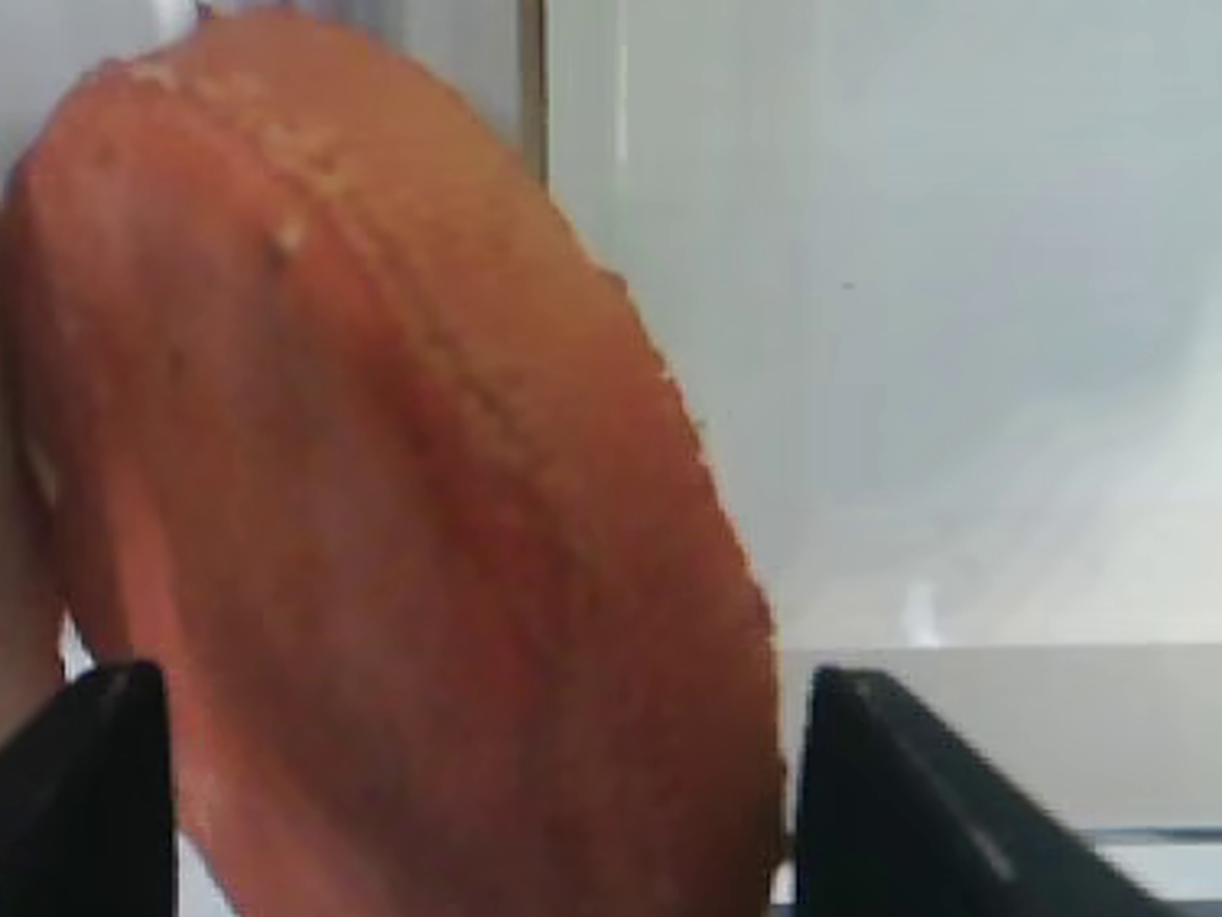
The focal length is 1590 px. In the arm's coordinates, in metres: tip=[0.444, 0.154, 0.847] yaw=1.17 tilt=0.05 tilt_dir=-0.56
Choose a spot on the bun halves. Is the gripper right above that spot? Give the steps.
Bun halves: pixel (375, 629)
Going straight down, the gripper lands at: (488, 730)
Offset right in the image: about -0.009 m
Offset up in the image: about 0.010 m
Image right, in the arm's axes = (cos(yaw), sin(yaw)) = (cos(1.17), sin(1.17)) = (0.390, 0.921)
Image up, in the arm's axes = (-sin(yaw), cos(yaw)) = (-0.921, 0.390)
Move = offset right * image right + offset up * image up = -0.009 * (0.390, 0.921) + 0.010 * (-0.921, 0.390) = (-0.013, -0.004) m
Goal = tip + move = (0.444, 0.154) + (-0.013, -0.004) = (0.431, 0.150) m
Distance to move = sqrt((-0.013)^2 + (-0.004)^2) = 0.014 m
Lined up (within 0.02 m)? 0.014 < 0.02, so yes
